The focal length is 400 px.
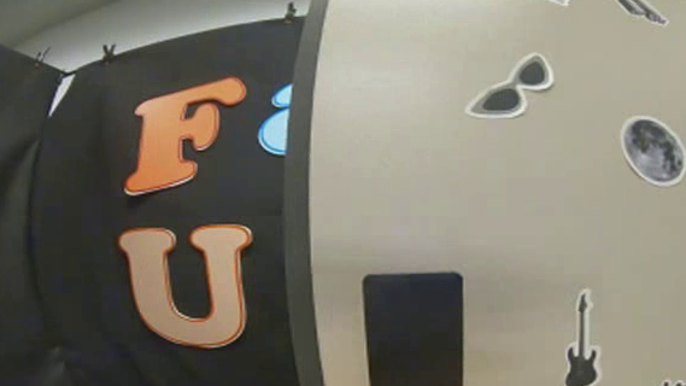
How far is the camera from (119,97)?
1.029 metres

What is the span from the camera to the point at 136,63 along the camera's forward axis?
1.054 meters

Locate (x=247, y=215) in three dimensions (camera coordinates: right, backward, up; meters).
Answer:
(-0.226, -0.931, -0.052)

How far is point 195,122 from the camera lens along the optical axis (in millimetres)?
1001

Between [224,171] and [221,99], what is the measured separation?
23.7cm

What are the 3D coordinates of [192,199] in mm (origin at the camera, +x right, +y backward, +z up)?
(-375, -947, -1)

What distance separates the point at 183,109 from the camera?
101.1 centimetres

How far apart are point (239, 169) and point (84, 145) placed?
0.524 metres

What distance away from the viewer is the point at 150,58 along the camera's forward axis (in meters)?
1.058

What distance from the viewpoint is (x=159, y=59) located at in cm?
105.7

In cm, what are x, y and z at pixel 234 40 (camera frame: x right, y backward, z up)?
(-32.6, -106.9, 52.5)

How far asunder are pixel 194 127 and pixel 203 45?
12.41 inches

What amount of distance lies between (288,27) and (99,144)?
651 mm

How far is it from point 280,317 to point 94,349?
0.502 m

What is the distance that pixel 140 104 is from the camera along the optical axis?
1.018 m

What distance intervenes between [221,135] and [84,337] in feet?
2.191

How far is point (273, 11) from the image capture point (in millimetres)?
1164

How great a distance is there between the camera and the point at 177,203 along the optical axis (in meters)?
0.946
